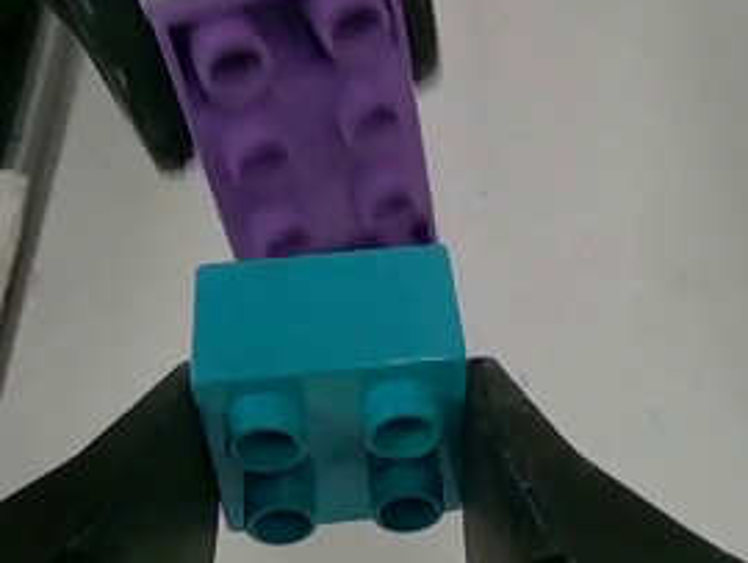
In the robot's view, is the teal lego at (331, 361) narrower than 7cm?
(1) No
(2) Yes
2

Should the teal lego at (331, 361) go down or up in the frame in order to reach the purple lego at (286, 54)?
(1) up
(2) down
1

